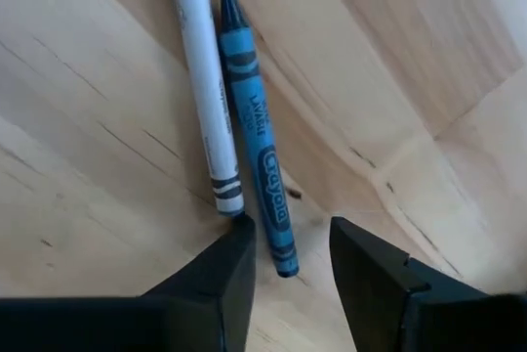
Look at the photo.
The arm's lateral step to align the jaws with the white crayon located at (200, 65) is 3 centimeters left.
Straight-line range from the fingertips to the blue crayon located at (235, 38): 6 centimeters.
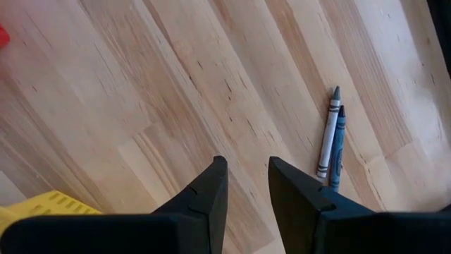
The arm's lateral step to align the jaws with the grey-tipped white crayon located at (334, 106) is 9 centimeters right.
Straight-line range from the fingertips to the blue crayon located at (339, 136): 15 centimeters.
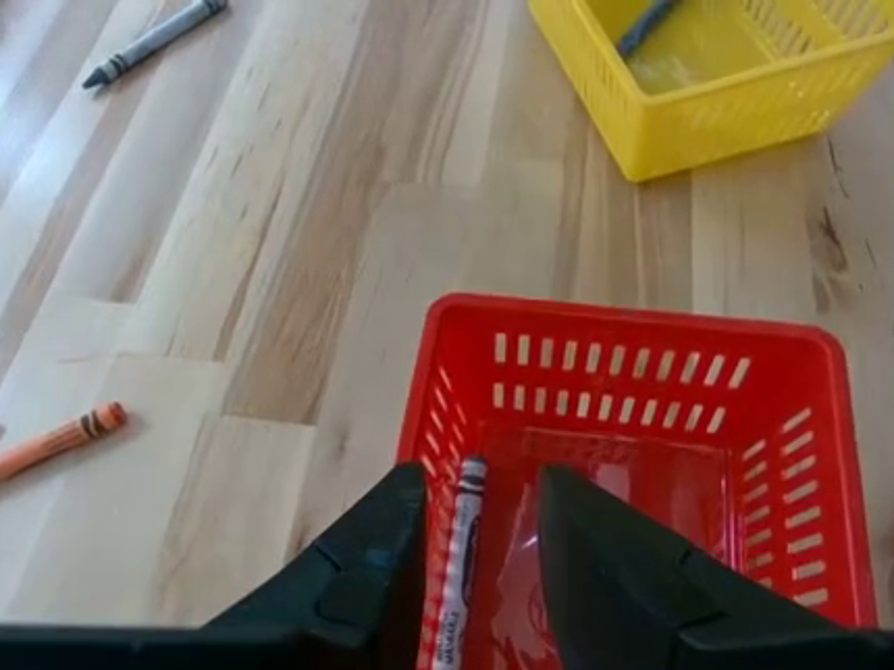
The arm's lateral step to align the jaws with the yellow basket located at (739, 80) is 10 centimeters right.
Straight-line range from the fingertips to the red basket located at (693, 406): 13 centimeters.
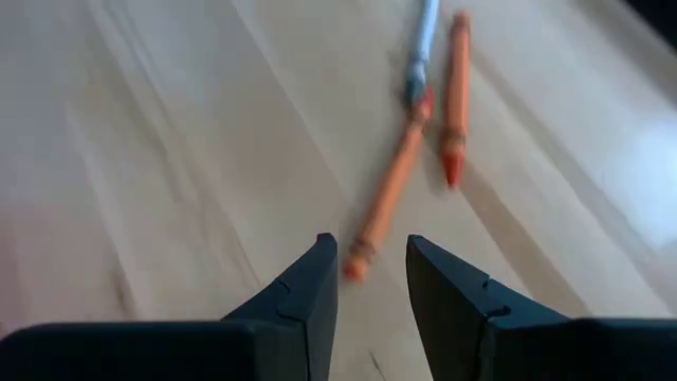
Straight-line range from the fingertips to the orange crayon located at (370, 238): 2 centimeters.
